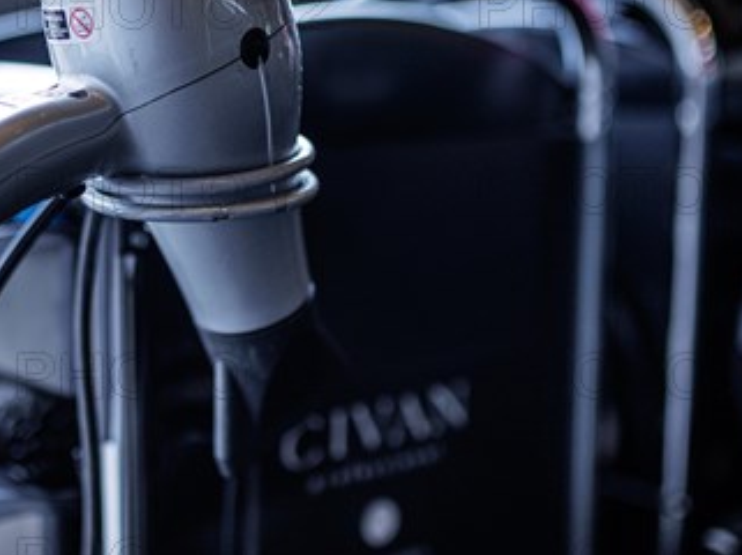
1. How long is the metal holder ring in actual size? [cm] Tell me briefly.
The longest visible dimension of the metal holder ring is 8.2 cm.
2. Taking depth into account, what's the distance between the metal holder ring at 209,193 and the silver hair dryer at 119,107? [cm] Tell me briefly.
The metal holder ring at 209,193 and the silver hair dryer at 119,107 are 4.3 cm apart.
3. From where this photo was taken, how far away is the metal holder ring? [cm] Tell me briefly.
Measured from the camera, the metal holder ring is 65.3 cm away.
